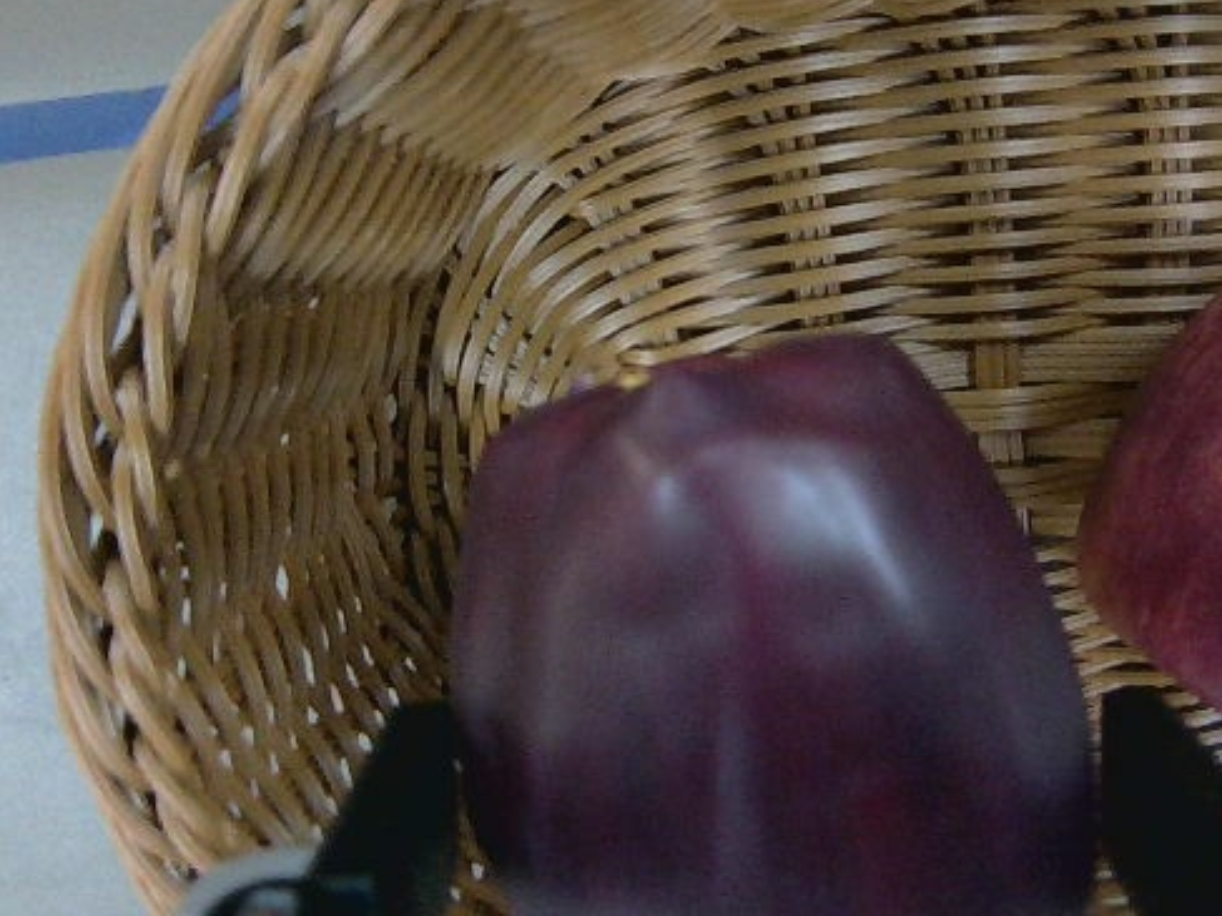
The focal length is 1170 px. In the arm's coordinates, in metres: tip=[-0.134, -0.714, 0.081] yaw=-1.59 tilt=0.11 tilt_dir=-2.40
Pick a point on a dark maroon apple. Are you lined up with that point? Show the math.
Dark maroon apple: pixel (766, 676)
Spot straight below the gripper: (771, 733)
Error right in the picture ≈ -0.003 m
Error up in the picture ≈ 0.022 m
Picture right, in the arm's axes = (cos(yaw), sin(yaw)) = (cos(-1.59), sin(-1.59)) = (-0.019, -1.000)
Picture up, in the arm's axes = (-sin(yaw), cos(yaw)) = (1.000, -0.019)
Move = error right * picture right + error up * picture up = -0.003 * (-0.019, -1.000) + 0.022 * (1.000, -0.019) = (0.022, 0.003) m
Target = tip + move = (-0.134, -0.714) + (0.022, 0.003) = (-0.112, -0.711) m
Distance to move = sqrt(0.022^2 + 0.003^2) = 0.022 m
Lined up (within 0.02 m)? 0.022 >= 0.02, so no
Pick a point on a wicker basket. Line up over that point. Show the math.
Wicker basket: pixel (957, 36)
Spot straight below the gripper: (771, 733)
Error right in the picture ≈ 0.045 m
Error up in the picture ≈ 0.095 m
Picture right, in the arm's axes = (cos(yaw), sin(yaw)) = (cos(-1.59), sin(-1.59)) = (-0.019, -1.000)
Picture up, in the arm's axes = (-sin(yaw), cos(yaw)) = (1.000, -0.019)
Move = error right * picture right + error up * picture up = 0.045 * (-0.019, -1.000) + 0.095 * (1.000, -0.019) = (0.094, -0.047) m
Target = tip + move = (-0.134, -0.714) + (0.094, -0.047) = (-0.040, -0.761) m
Distance to move = sqrt(0.094^2 + (-0.047)^2) = 0.105 m
Lined up already (within 0.02 m)? 0.105 >= 0.02, so no
